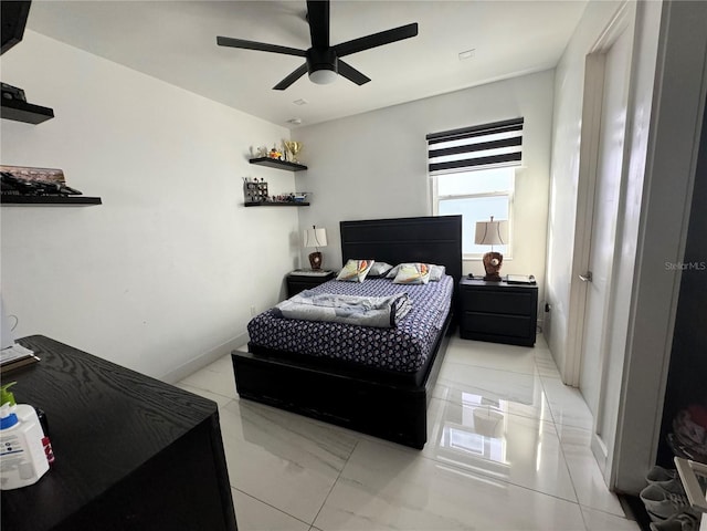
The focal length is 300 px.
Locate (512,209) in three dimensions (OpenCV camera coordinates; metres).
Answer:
(1.71, -0.60, 3.24)

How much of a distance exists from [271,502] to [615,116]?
109 inches

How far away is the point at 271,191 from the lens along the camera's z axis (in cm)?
381

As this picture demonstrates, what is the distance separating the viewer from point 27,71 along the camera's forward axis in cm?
181

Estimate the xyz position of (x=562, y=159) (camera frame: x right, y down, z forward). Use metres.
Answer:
(1.77, -0.89, 2.54)

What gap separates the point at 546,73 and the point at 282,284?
3.68 m

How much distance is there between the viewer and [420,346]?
1781 millimetres

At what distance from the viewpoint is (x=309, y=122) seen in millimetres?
3895

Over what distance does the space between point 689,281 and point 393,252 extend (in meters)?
2.63

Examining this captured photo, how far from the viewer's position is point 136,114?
235cm

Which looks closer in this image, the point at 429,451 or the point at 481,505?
the point at 481,505

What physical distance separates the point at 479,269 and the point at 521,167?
3.75ft

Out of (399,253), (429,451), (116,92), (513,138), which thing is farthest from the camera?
(399,253)

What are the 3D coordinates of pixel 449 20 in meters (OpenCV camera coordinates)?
(0.63, -1.62, 1.99)

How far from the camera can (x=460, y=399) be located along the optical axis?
2203mm

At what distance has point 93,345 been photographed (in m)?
2.14

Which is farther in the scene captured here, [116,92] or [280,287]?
[280,287]

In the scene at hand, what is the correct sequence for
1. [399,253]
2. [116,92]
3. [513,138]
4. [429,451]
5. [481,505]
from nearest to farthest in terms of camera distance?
[481,505] < [429,451] < [116,92] < [513,138] < [399,253]

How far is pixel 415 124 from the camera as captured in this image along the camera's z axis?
11.3ft

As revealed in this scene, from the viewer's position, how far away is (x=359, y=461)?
1.72 metres

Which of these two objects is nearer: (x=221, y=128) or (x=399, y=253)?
(x=221, y=128)

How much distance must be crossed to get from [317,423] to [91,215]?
215cm

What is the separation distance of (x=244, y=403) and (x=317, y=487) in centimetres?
98
